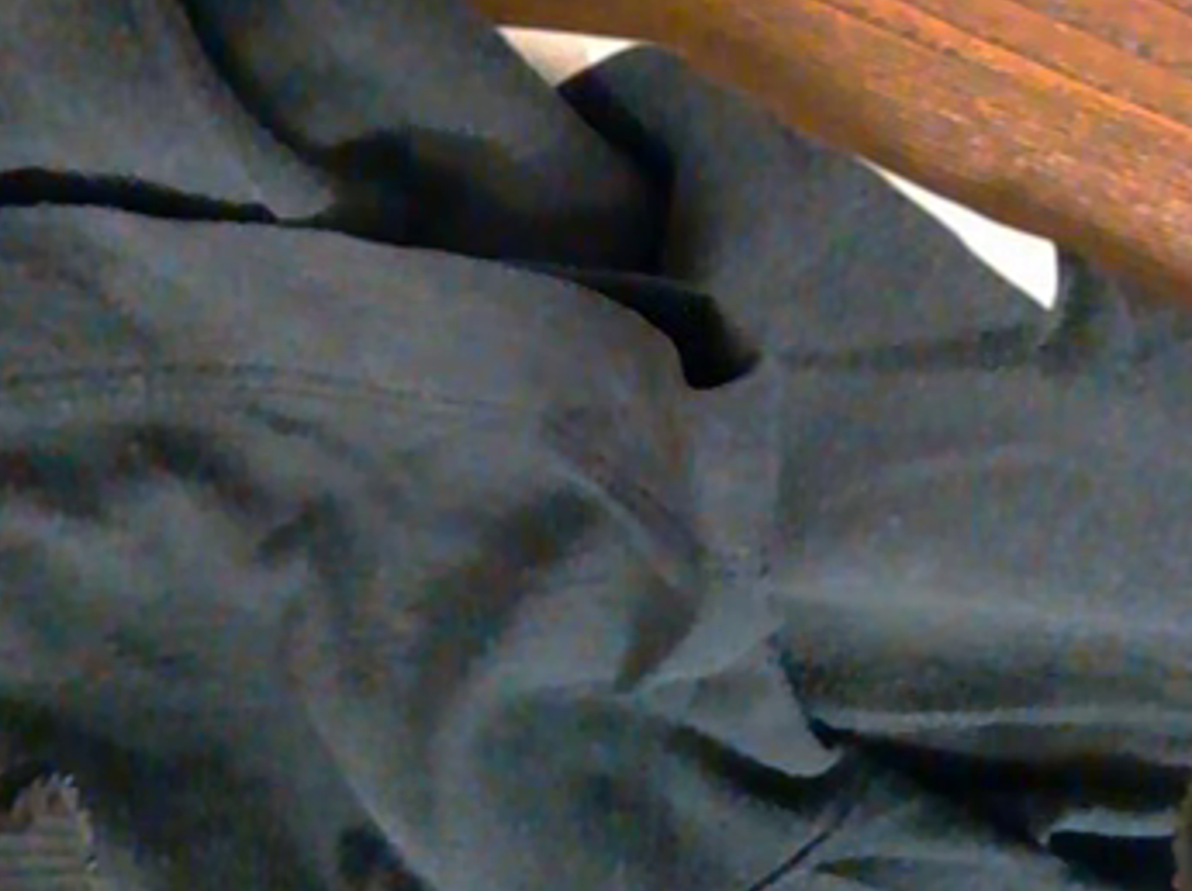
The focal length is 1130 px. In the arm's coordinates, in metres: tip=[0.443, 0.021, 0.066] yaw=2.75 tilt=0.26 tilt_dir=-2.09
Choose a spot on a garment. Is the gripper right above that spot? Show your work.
Garment: pixel (298, 426)
Going straight down, the gripper lands at: (622, 553)
Gap right in the picture ~ -0.047 m
Gap up in the picture ~ 0.019 m
Picture right, in the arm's axes = (cos(yaw), sin(yaw)) = (cos(2.75), sin(2.75)) = (-0.924, 0.382)
Picture up, in the arm's axes = (-sin(yaw), cos(yaw)) = (-0.382, -0.924)
Move = gap right * picture right + gap up * picture up = -0.047 * (-0.924, 0.382) + 0.019 * (-0.382, -0.924) = (0.036, -0.036) m
Target = tip + move = (0.443, 0.021) + (0.036, -0.036) = (0.479, -0.015) m
Distance to move = sqrt(0.036**2 + (-0.036)**2) = 0.051 m
Lined up (within 0.02 m)? 0.051 >= 0.02, so no
